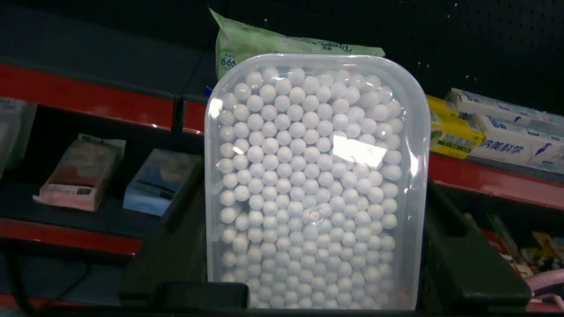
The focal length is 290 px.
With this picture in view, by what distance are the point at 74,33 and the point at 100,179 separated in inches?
15.12

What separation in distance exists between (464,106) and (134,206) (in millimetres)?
693

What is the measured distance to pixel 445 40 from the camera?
573mm

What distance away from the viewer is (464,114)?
401 millimetres

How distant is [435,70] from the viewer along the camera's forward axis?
0.610 metres

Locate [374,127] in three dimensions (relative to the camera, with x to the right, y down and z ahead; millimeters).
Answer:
(32, -11, 97)

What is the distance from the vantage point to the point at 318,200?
0.329 ft

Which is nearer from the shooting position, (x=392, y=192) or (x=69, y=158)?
(x=392, y=192)

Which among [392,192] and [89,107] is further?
[89,107]

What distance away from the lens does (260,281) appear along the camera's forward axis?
4.04 inches

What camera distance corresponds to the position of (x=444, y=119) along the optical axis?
0.371 m

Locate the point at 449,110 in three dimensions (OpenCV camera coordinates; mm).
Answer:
(239, -69, 397)

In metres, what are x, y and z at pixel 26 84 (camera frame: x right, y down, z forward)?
(-0.287, -0.087, 0.325)

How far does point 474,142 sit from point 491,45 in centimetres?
34.0

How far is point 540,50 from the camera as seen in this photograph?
57.8cm

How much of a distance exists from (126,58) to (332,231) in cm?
38.7

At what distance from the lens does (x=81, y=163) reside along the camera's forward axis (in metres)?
0.692

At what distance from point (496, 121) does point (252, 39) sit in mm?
359

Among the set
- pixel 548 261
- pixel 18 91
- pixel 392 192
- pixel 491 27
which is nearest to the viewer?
pixel 392 192

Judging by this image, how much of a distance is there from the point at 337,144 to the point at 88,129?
0.838 metres

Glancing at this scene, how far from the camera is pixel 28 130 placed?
69.4cm

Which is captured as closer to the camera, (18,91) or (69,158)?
(18,91)

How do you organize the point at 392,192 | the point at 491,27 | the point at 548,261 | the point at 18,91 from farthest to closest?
the point at 548,261, the point at 491,27, the point at 18,91, the point at 392,192
